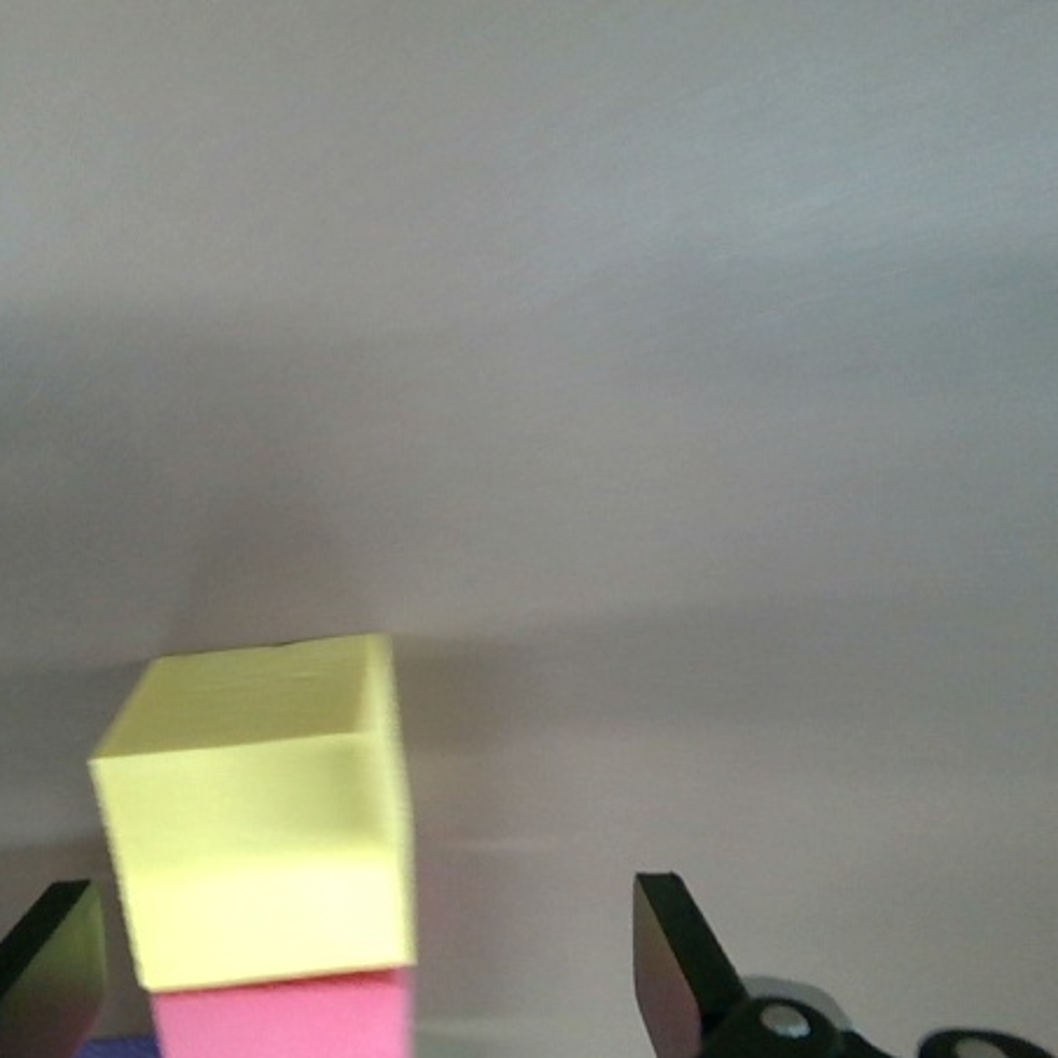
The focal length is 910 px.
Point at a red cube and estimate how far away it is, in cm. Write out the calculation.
Pixel: (286, 1049)
Endpoints: (163, 1050), (410, 1044)
Size in pixels = √((410 - 163)² + (1050 - 1044)²) = 247 px
Physical size ≈ 5.9 cm
Distance = focal length · physical size / size in pixels = 910 · 5.9 / 247 = 21.7 cm
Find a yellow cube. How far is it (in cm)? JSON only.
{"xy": [262, 806], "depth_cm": 19.1}
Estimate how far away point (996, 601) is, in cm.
25.5
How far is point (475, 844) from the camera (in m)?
0.27
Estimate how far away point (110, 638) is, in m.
0.25
